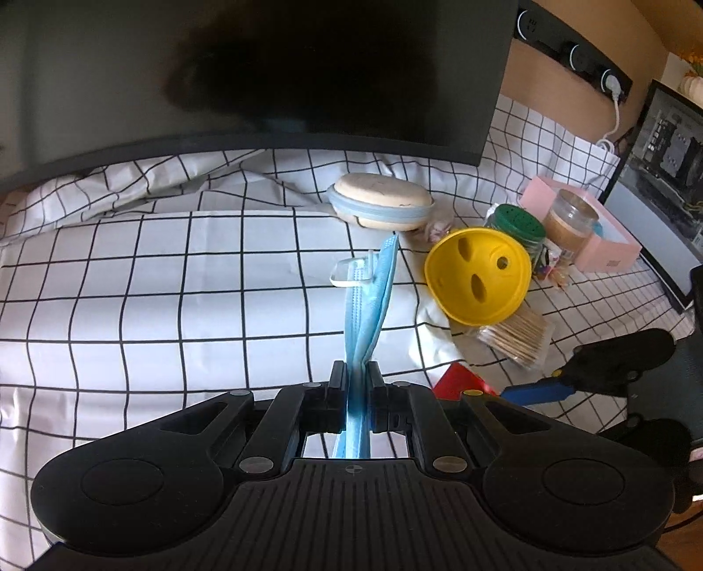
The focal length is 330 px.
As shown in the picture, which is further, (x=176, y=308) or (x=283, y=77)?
(x=283, y=77)

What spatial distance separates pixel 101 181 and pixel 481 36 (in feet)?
1.512

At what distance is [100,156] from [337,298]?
0.284 m

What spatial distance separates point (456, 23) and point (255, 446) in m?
0.405

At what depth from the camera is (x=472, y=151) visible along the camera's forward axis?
14.64 inches

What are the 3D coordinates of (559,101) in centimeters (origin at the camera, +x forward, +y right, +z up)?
(47.5, 40.8, 38.9)

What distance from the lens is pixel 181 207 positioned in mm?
282

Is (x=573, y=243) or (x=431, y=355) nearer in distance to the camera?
(x=431, y=355)

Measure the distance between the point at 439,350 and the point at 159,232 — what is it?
258mm

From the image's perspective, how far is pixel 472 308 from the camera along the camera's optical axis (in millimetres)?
293

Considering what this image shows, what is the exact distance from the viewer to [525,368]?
283mm

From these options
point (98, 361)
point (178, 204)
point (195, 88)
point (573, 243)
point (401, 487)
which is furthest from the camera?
point (573, 243)

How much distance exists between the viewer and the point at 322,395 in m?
0.102

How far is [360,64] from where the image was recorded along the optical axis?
27.0 centimetres

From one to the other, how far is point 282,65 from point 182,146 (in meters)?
0.127

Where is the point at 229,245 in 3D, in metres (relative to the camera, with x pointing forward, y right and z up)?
(0.256, -0.104, 0.041)

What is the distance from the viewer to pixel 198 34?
198 mm

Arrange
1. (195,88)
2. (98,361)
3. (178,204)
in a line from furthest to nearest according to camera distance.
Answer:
(178,204) > (195,88) > (98,361)

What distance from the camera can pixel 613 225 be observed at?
1.652 feet

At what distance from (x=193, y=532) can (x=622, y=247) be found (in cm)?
62.7

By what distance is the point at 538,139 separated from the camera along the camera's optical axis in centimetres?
52.5

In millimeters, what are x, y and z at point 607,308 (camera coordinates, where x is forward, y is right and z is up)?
(387, 380, -19)

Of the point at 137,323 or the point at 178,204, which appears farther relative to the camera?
the point at 178,204
